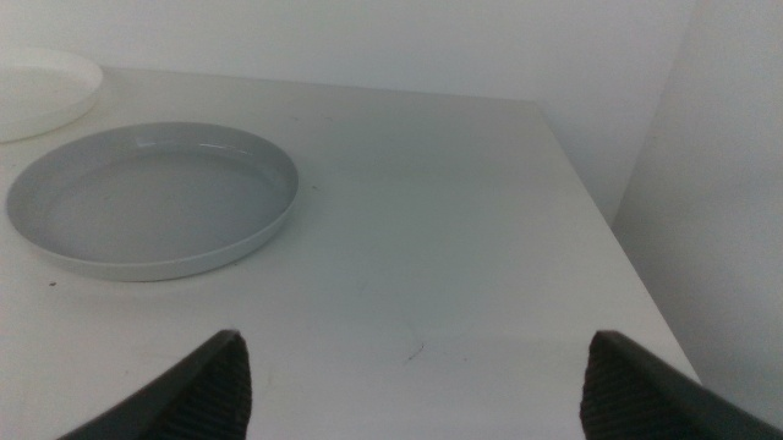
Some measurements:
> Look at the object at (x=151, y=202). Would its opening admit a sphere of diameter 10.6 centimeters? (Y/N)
Y
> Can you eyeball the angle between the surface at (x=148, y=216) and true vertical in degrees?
About 88°
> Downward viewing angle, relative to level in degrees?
About 35°
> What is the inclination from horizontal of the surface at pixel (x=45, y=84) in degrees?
About 1°
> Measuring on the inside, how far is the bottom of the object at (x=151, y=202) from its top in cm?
About 1.6 centimeters
